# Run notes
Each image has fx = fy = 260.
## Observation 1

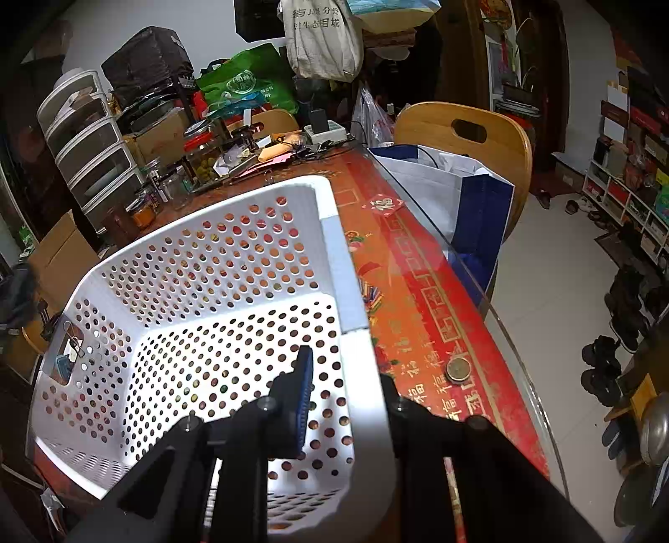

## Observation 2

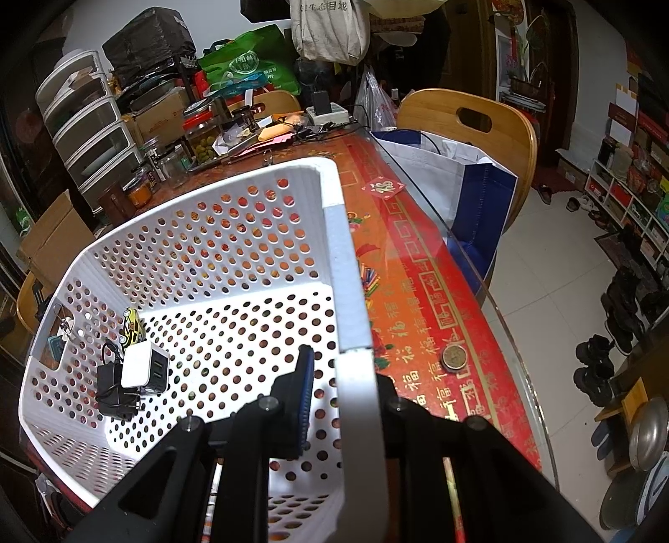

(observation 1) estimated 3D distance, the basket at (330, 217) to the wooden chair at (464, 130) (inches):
25.1
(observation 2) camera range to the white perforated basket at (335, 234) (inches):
4.1
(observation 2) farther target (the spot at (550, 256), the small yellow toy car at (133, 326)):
spot at (550, 256)
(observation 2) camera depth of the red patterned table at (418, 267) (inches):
10.0
